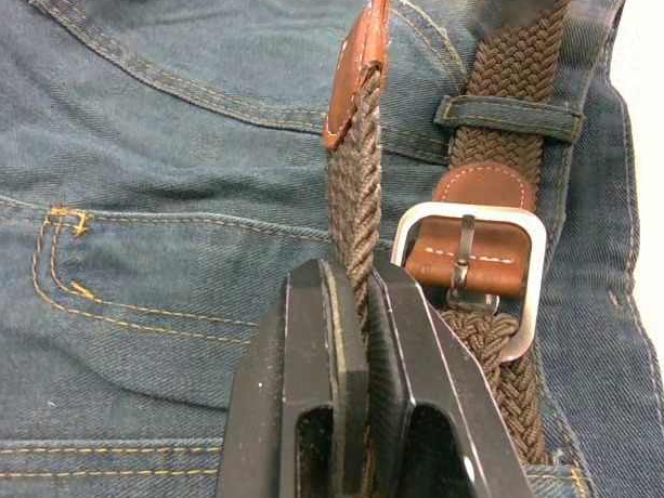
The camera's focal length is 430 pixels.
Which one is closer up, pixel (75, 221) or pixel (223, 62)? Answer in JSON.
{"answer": "pixel (75, 221)"}

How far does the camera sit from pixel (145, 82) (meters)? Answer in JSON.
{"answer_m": 0.197}

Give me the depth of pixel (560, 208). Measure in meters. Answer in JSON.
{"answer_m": 0.139}

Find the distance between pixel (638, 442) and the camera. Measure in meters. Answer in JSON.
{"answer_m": 0.102}

